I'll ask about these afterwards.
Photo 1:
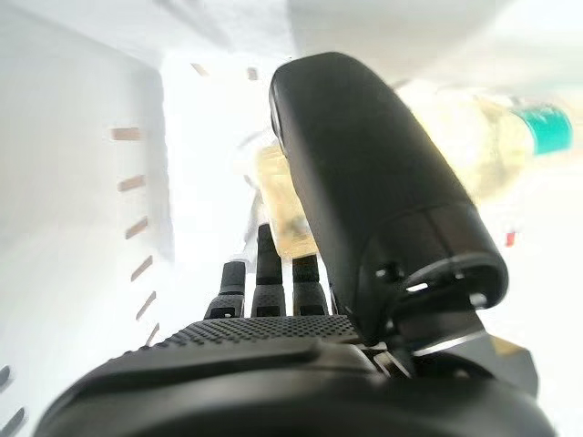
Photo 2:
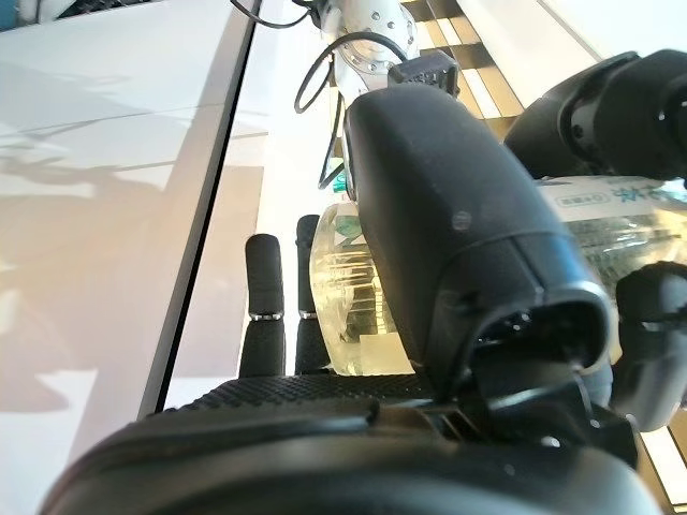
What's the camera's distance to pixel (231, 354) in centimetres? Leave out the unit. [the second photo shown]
21.3
